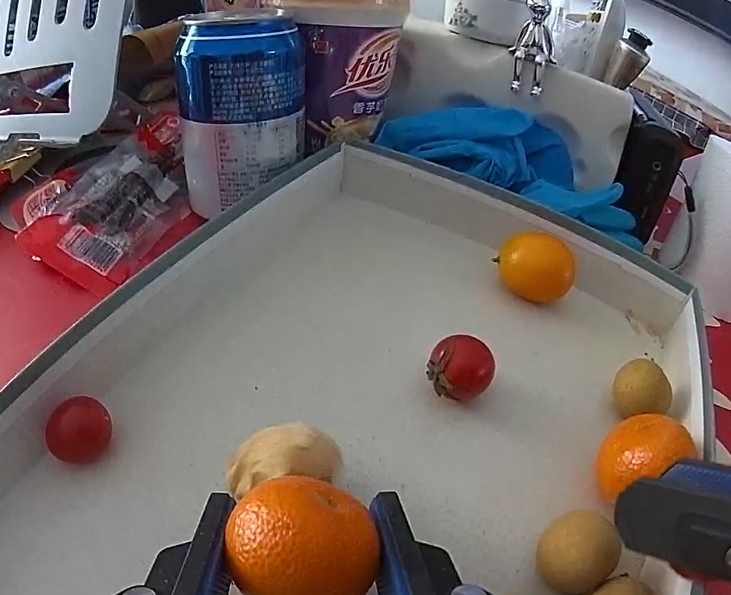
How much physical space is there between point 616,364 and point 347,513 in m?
0.163

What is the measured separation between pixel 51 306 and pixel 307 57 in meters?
0.179

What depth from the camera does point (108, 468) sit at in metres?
0.132

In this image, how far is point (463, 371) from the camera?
0.521 ft

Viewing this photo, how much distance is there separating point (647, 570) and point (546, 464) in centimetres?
5.5

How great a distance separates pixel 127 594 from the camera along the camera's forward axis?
0.210 ft

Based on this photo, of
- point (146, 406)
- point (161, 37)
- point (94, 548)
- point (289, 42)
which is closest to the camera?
point (94, 548)

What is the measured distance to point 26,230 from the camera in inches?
7.74

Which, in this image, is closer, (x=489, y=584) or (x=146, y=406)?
(x=489, y=584)

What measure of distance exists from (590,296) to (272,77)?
7.42 inches

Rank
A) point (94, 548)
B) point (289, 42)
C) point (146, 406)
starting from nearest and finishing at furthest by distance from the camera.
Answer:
point (94, 548), point (146, 406), point (289, 42)

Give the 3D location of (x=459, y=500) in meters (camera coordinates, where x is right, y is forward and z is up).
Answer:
(0.031, 0.141, -0.063)

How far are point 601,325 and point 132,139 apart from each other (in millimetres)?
276

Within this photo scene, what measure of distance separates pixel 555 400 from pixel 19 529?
0.659ft

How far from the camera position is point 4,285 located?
0.202 m

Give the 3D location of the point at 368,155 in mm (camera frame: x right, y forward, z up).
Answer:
(3, 260, 79)

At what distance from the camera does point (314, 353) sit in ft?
0.593

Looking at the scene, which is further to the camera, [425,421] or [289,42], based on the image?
[289,42]

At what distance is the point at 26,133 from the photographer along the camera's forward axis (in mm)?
225

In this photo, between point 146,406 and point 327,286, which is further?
point 327,286

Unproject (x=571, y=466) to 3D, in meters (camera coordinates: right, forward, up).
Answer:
(0.077, 0.156, -0.057)

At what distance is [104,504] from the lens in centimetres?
12.3

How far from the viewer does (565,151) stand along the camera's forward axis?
0.272m
